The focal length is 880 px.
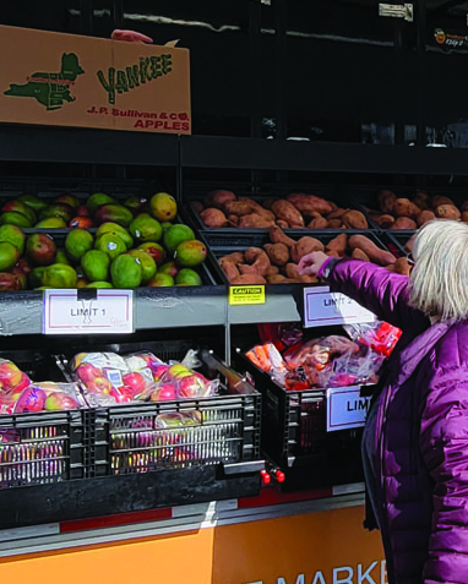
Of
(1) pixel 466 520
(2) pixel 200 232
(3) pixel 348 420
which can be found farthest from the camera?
(2) pixel 200 232

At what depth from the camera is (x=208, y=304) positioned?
3261 millimetres

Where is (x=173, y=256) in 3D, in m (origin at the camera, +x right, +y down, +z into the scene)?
(-0.24, -0.14, 3.59)

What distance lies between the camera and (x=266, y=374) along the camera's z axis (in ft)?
10.5

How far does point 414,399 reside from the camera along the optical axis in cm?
248

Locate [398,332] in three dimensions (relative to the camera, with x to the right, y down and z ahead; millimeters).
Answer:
(708, 173, 3753)

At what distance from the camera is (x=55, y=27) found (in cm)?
409

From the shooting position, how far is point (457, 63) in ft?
15.8

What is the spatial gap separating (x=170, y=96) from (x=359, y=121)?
1.45 meters

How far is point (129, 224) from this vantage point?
3.67 meters

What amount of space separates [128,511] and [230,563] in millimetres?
465

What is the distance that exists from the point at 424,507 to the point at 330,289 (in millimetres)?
1152

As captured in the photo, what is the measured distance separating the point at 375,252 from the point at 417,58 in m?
1.54

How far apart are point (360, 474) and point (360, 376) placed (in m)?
0.39

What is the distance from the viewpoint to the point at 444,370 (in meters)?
2.41

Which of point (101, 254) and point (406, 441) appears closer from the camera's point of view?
point (406, 441)

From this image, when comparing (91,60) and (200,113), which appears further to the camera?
(200,113)

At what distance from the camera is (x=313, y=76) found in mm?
4578

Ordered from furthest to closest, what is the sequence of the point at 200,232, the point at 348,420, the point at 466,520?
the point at 200,232
the point at 348,420
the point at 466,520

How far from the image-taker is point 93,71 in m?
3.38

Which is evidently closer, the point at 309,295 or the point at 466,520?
the point at 466,520

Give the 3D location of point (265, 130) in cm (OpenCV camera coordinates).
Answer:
(16, -81, 449)

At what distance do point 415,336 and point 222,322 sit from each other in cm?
80
